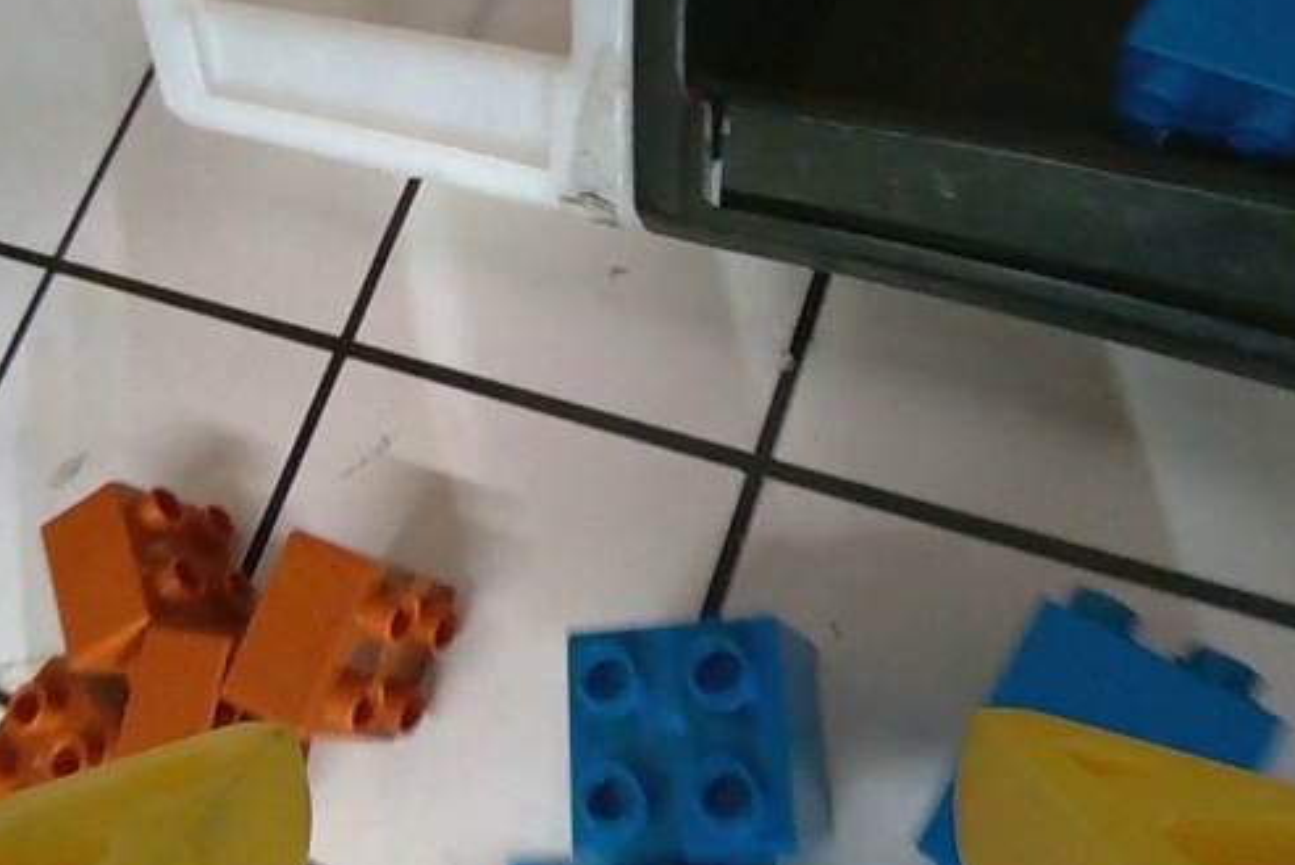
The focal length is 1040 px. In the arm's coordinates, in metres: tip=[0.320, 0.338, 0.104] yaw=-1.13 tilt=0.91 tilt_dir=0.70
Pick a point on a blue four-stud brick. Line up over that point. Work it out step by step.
Blue four-stud brick: pixel (697, 734)
Where the gripper would land: (751, 790)
Offset right in the image: about -0.006 m
Offset up in the image: about 0.007 m
Image right, in the arm's axes = (cos(yaw), sin(yaw)) = (cos(-1.13), sin(-1.13)) = (0.427, -0.904)
Image up, in the arm's axes = (-sin(yaw), cos(yaw)) = (0.904, 0.427)
Move = offset right * image right + offset up * image up = -0.006 * (0.427, -0.904) + 0.007 * (0.904, 0.427) = (0.004, 0.008) m
Target = tip + move = (0.320, 0.338) + (0.004, 0.008) = (0.324, 0.346) m
Distance to move = sqrt(0.004^2 + 0.008^2) = 0.009 m
Already lined up (within 0.02 m)? 0.009 < 0.02, so yes
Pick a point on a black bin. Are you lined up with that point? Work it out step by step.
Black bin: pixel (1025, 209)
Where the gripper would land: (751, 790)
Offset right in the image: about 0.048 m
Offset up in the image: about 0.078 m
Image right, in the arm's axes = (cos(yaw), sin(yaw)) = (cos(-1.13), sin(-1.13)) = (0.427, -0.904)
Image up, in the arm's axes = (-sin(yaw), cos(yaw)) = (0.904, 0.427)
Move = offset right * image right + offset up * image up = 0.048 * (0.427, -0.904) + 0.078 * (0.904, 0.427) = (0.091, -0.010) m
Target = tip + move = (0.320, 0.338) + (0.091, -0.010) = (0.411, 0.328) m
Distance to move = sqrt(0.091^2 + (-0.010)^2) = 0.092 m
Lined up (within 0.02 m)? 0.092 >= 0.02, so no
